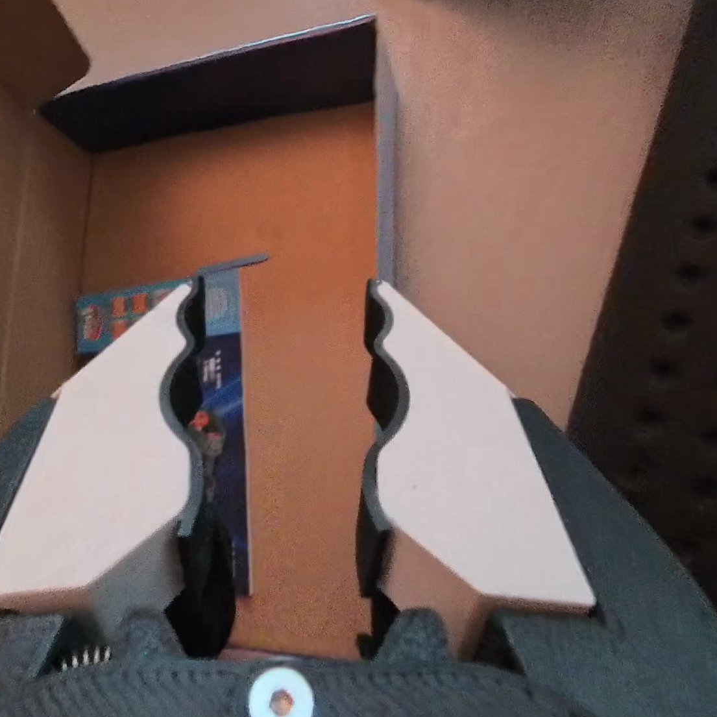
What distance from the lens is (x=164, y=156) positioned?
1.110 ft

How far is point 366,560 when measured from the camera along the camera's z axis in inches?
3.04

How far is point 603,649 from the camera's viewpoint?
63mm

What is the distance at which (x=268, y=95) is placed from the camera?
0.303 metres

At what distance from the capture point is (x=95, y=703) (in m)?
0.047

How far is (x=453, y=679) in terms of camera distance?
0.054 meters

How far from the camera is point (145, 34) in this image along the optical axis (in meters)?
0.357

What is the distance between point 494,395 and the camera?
0.098m
